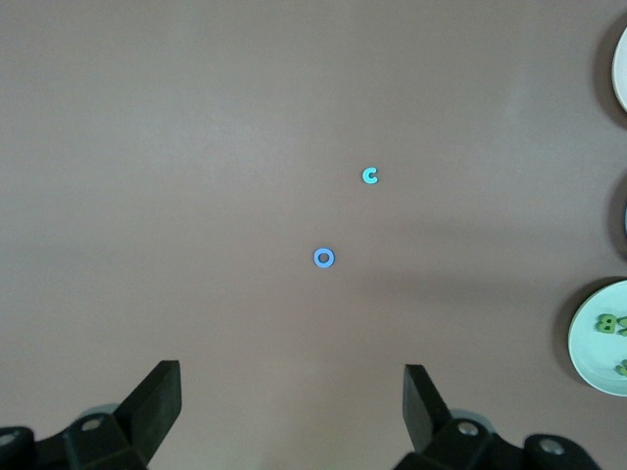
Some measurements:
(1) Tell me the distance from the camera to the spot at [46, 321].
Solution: 26.5 inches
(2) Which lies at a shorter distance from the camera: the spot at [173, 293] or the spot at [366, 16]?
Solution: the spot at [366, 16]
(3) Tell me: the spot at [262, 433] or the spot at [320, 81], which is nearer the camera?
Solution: the spot at [320, 81]
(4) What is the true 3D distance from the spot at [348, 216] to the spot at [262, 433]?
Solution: 16.7 inches
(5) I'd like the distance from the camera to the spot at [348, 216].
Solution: 24.3 inches
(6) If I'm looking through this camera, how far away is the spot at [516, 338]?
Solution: 25.0 inches
